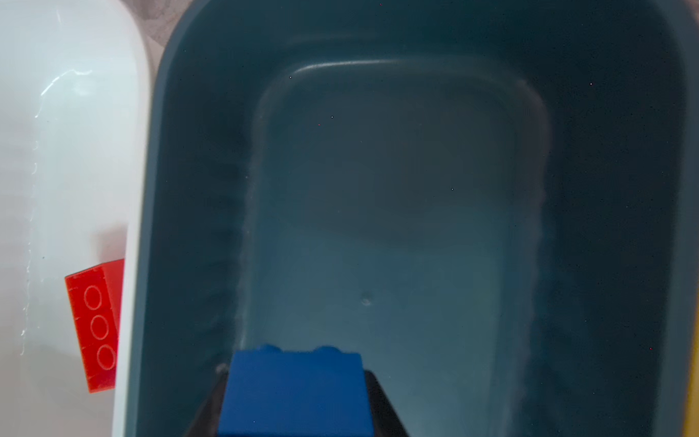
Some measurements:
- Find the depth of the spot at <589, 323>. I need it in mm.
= 127
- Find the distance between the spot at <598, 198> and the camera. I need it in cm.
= 12.7
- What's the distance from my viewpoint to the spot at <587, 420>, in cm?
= 12.6
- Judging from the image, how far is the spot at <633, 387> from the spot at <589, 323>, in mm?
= 23
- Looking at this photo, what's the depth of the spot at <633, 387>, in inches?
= 4.2
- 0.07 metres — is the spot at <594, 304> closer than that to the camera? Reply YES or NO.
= NO
